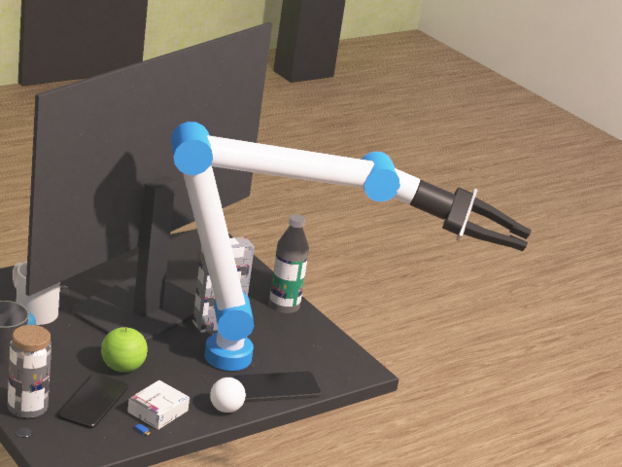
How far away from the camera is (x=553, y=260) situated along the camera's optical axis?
176.00 inches

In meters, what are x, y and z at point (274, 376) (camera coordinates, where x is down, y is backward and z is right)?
(0.255, -2.510, -0.065)

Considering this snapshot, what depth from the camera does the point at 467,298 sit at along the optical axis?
4179 mm

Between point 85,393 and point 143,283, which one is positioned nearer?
point 85,393

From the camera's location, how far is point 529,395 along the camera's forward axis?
3.761 m

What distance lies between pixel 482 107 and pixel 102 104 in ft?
11.088

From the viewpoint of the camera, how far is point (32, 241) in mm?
2317

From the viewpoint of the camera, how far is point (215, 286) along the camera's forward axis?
8.049ft

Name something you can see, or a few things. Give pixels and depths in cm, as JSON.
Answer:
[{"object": "box", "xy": [158, 405], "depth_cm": 234.7}, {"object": "monitor", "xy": [132, 173], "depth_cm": 246.5}]

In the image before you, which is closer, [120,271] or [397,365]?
[120,271]

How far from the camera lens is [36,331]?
2.279 metres

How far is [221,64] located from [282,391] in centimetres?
60.3

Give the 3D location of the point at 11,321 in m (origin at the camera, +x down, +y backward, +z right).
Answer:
(0.156, -2.477, -0.531)

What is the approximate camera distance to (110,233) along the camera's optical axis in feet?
8.134

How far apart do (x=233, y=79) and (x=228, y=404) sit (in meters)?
0.620

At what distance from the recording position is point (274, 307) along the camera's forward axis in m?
2.723

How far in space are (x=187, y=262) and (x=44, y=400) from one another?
0.604 m

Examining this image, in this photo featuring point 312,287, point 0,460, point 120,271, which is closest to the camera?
point 120,271
